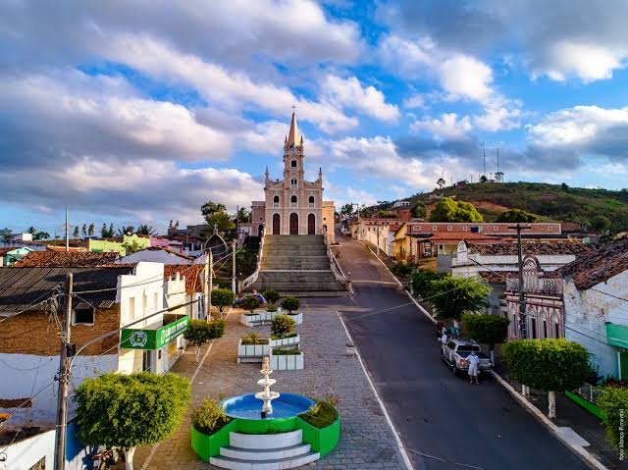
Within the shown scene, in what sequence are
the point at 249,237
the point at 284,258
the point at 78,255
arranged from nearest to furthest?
the point at 78,255 < the point at 284,258 < the point at 249,237

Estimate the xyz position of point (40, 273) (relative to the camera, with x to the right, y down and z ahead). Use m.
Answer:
(-11.23, 1.57, 19.52)

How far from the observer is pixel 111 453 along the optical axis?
44.8ft

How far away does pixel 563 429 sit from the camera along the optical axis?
1562 centimetres

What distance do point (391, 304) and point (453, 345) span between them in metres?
17.2

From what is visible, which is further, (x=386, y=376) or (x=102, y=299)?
(x=386, y=376)

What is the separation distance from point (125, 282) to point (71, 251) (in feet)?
105

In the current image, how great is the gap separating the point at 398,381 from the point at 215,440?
989cm

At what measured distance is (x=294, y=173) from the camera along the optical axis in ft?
253

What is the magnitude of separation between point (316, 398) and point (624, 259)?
45.1ft

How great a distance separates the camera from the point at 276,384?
785 inches

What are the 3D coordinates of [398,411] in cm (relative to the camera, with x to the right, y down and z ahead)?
(309, 644, 1731)

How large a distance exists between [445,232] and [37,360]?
59.4 metres

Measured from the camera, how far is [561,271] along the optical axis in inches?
891

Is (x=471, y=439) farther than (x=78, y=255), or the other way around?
(x=78, y=255)

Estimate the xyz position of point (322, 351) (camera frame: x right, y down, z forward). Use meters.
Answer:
(0.45, 6.25, 25.41)

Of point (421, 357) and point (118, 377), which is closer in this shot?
point (118, 377)

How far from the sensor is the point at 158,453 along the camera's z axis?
14000 millimetres

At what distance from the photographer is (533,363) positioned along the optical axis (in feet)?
54.2

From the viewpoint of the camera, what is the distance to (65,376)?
10.7 m

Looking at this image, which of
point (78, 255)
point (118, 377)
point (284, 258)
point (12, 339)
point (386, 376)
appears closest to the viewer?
point (118, 377)

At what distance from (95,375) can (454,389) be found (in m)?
13.9

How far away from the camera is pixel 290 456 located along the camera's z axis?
525 inches
